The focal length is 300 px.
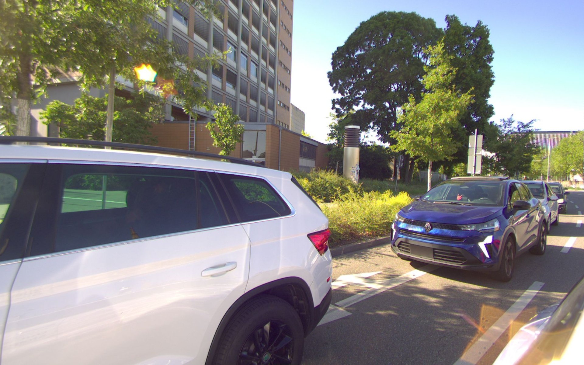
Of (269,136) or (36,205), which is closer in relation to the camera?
(36,205)

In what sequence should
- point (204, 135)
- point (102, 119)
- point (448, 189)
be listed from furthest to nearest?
point (204, 135), point (102, 119), point (448, 189)

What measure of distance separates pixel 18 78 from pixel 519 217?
743 cm

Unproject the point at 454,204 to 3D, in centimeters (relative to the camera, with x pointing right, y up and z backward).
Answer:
(282, -42, -511)

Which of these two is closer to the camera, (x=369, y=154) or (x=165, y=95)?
(x=165, y=95)

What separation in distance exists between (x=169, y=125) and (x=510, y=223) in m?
24.7

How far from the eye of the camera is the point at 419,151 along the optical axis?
451 inches

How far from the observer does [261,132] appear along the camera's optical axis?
2513 centimetres

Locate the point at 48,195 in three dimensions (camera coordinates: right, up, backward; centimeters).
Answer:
(-109, -7, -137)

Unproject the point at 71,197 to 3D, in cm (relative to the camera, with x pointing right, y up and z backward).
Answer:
(-101, -8, -141)

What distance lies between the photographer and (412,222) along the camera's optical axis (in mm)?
5005

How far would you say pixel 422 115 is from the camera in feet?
36.9

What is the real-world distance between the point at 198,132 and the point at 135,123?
507 cm

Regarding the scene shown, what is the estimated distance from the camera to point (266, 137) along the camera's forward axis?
22.9 m

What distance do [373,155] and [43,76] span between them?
39242mm

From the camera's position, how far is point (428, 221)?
485 centimetres

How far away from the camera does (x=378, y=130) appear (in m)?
34.3

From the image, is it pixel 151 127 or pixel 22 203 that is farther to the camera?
pixel 151 127

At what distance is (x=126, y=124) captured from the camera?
19602 mm

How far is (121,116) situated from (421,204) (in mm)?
19645

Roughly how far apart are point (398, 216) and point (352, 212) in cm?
219

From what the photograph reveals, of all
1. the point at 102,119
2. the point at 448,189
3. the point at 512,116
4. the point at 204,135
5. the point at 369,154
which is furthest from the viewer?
the point at 369,154

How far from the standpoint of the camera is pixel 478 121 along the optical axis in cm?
3059
